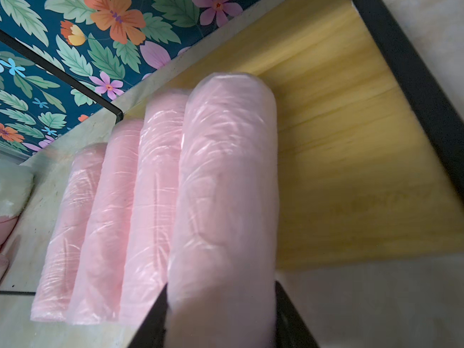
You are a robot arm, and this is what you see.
to get to the pale pink roll seen at x=95, y=300, which way does the gripper go and how far on each axis
Report lengths in cm.
=> 6.7cm left / 3.5cm down / 2.1cm forward.
